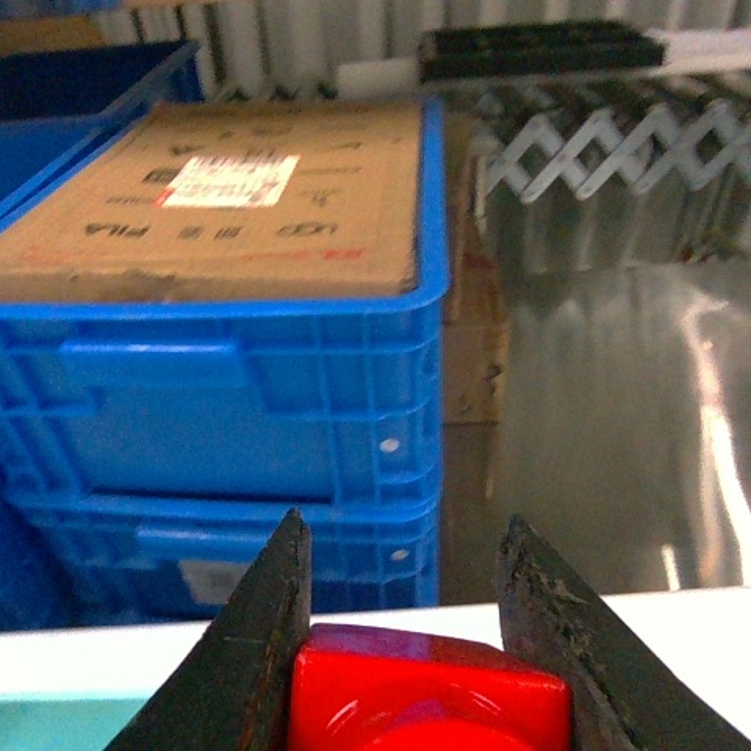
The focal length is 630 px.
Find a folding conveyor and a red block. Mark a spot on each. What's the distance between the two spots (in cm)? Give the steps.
Folding conveyor: at (618, 147), depth ~ 116.3 cm
Red block: at (421, 698), depth ~ 7.2 cm
Difference across the image ~ 69.8 cm
Depth difference = 116.3 - 7.2 = 109.1 cm
Straight-line distance = sqrt(difference across the image**2 + depth difference**2) = sqrt(69.8**2 + 109.1**2) = 129.5 cm
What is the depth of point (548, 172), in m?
1.189
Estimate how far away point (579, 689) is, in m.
0.070
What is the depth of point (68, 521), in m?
0.459
